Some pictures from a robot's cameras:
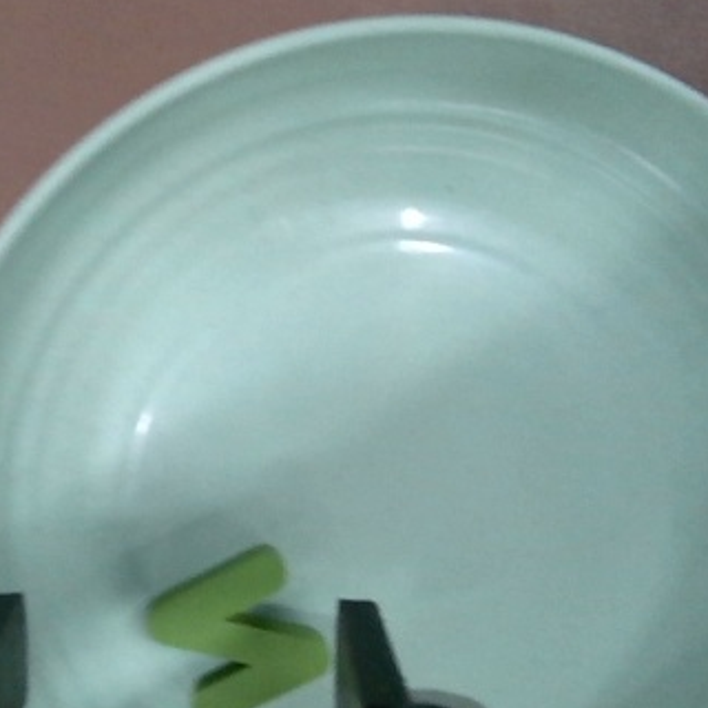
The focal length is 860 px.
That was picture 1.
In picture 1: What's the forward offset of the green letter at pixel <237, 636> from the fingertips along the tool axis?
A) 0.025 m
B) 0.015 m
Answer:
B
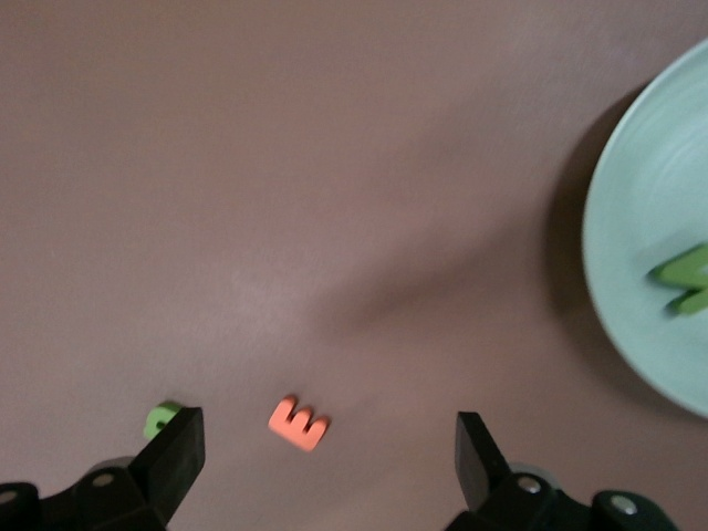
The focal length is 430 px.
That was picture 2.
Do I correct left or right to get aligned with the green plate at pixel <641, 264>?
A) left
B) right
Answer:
B
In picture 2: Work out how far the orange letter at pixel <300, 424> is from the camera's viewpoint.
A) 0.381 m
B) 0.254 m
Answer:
B
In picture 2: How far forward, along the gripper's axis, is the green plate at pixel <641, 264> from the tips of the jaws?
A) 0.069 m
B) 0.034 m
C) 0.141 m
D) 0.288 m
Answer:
A
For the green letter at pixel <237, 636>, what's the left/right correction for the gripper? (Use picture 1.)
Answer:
Right: 0.011 m
